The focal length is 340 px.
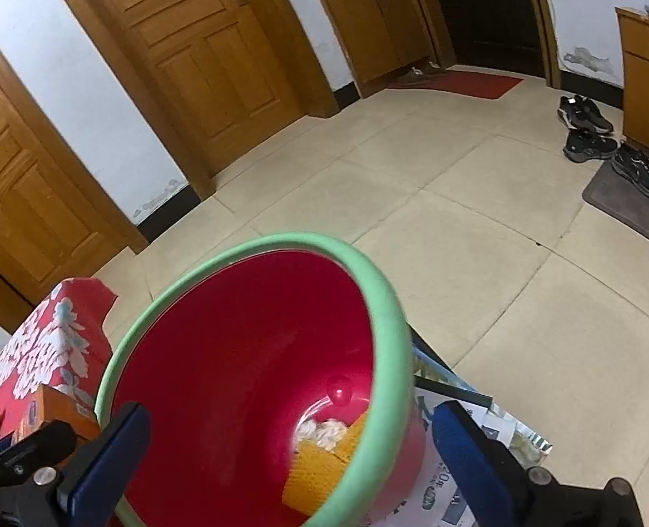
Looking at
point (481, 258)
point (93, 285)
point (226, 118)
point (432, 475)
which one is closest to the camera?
point (432, 475)

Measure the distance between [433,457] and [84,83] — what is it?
1762 mm

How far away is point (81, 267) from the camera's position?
162.3 cm

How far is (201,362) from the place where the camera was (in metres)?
0.306

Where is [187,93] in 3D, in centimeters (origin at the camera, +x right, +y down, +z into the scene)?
(-71.3, -96.0, 160.0)

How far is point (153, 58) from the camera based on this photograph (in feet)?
4.586

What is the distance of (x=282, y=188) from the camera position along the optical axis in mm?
1479

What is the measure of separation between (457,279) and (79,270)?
6.342ft

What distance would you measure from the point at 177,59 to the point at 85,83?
1.778 feet

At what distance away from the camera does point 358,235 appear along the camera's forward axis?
108.2 cm

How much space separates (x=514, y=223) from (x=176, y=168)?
1499 mm

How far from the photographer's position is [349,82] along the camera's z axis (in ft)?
6.225

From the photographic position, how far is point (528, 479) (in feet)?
0.200

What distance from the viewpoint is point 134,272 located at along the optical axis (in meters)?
1.486

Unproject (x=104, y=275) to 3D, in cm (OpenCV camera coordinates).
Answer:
(-120.3, 3.4, 160.4)

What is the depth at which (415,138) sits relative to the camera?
55.56 inches

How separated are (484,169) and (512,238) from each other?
37.5cm

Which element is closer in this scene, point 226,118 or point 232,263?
point 232,263

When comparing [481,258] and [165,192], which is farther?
[165,192]

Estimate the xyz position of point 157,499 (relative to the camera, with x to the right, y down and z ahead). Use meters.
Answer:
(-0.129, 0.183, 0.197)

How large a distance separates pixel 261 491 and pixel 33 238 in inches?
75.99

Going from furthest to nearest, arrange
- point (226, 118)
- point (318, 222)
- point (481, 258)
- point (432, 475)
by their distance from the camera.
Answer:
point (226, 118)
point (318, 222)
point (481, 258)
point (432, 475)

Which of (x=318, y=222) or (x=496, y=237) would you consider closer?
(x=496, y=237)
